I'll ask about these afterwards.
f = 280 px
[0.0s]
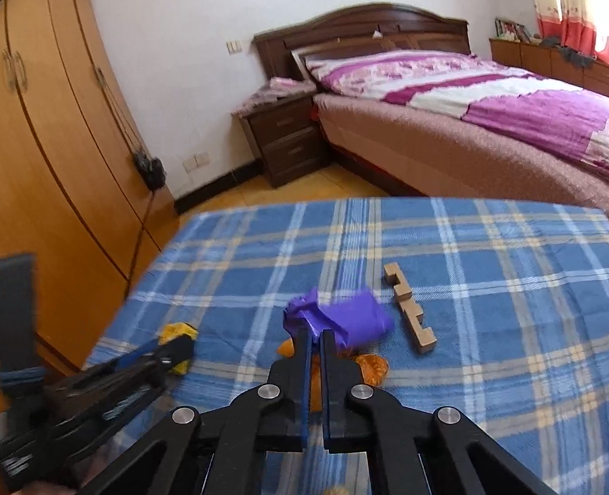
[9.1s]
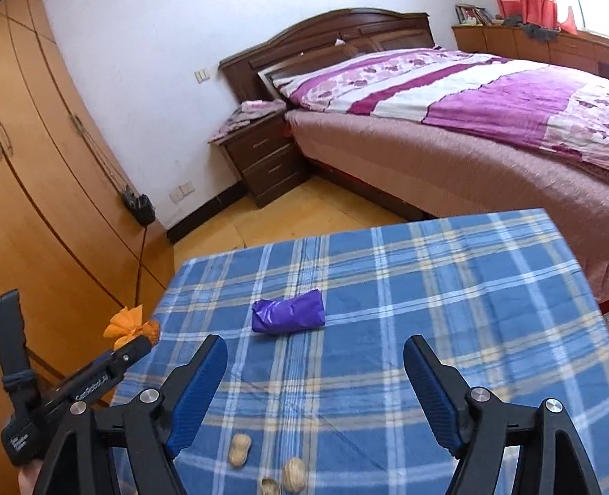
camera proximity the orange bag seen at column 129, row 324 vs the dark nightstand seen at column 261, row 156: The orange bag
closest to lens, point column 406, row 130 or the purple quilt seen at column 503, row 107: The purple quilt seen at column 503, row 107
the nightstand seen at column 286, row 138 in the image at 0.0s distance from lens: 5 ft
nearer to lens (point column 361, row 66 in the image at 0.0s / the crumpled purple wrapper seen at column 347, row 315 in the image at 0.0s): The crumpled purple wrapper seen at column 347, row 315 in the image at 0.0s
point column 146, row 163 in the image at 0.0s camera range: 4 ft
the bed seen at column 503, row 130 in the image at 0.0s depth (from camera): 2 ft
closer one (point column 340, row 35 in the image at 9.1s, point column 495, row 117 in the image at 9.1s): Point column 495, row 117 in the image at 9.1s
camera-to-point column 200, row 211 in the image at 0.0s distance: 6 ft
